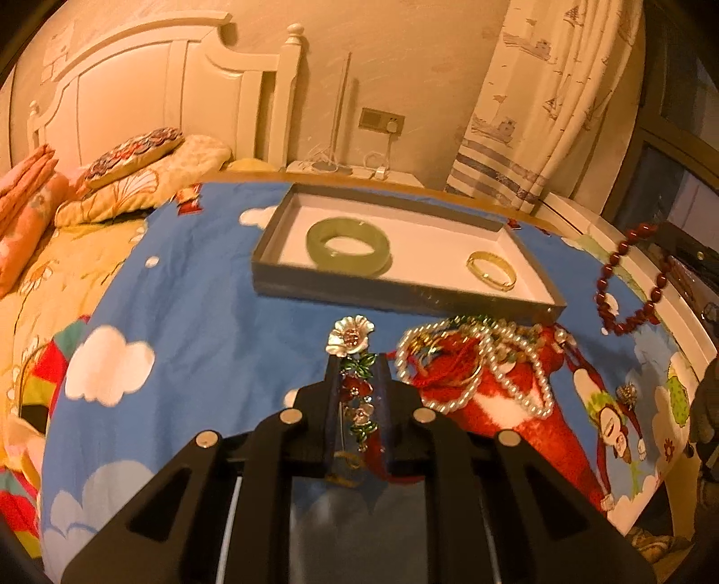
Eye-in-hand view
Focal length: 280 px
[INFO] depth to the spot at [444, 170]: 108 cm
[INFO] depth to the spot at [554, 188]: 63 cm
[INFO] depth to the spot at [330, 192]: 32 cm
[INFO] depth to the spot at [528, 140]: 65 cm
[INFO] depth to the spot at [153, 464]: 9 cm
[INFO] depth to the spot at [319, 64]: 74 cm
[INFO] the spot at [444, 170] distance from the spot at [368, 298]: 110 cm
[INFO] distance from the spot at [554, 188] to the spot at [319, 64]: 90 cm
